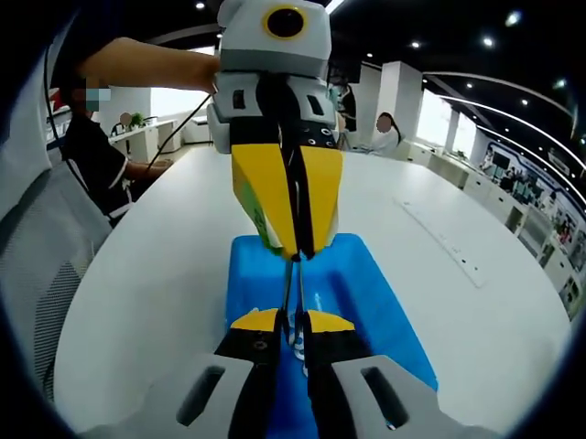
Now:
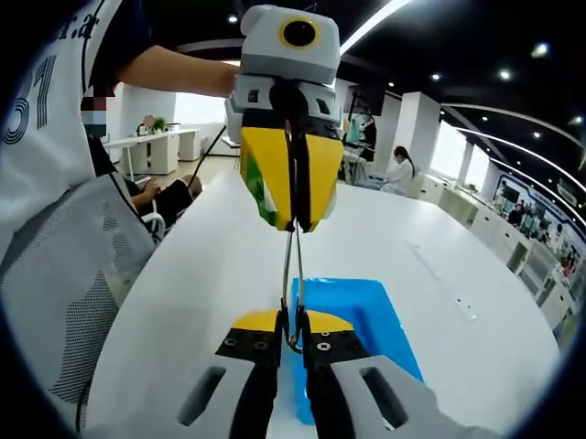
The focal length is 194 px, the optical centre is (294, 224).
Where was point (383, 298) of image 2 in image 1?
[366, 258]
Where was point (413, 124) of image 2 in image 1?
[395, 93]
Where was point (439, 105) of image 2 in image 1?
[420, 74]
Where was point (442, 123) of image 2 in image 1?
[425, 91]
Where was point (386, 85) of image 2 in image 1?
[364, 56]
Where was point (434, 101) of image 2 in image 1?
[415, 70]
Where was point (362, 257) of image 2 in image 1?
[341, 215]
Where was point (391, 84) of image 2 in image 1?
[369, 55]
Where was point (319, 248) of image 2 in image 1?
hidden
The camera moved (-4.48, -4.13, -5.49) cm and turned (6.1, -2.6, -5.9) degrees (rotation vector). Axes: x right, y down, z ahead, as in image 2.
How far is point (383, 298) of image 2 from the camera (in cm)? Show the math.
In image 1: (366, 258)
Lens distortion: too large to triangulate
Depth ≈ 22.1 cm
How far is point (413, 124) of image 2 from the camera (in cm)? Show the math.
In image 1: (395, 93)
Lens distortion: too large to triangulate
Depth ≈ 303.1 cm
